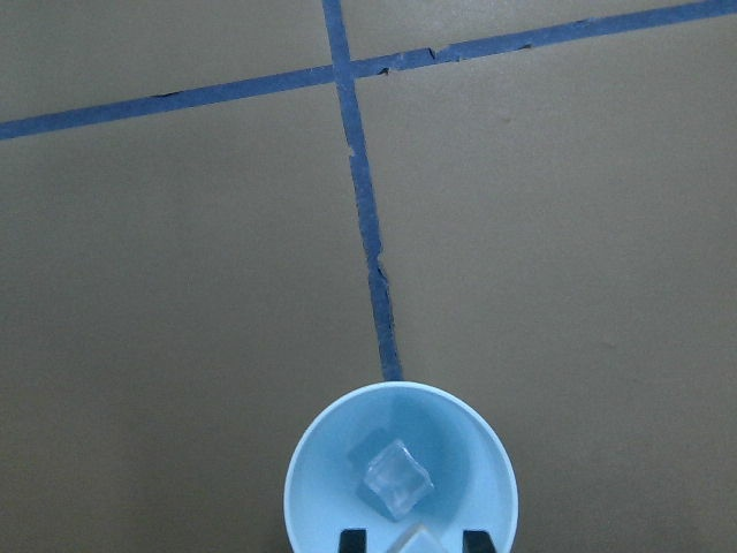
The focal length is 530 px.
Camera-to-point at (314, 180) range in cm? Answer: 27.6 cm
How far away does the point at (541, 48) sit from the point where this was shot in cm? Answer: 28.2 cm
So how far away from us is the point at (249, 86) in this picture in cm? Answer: 28.4 cm
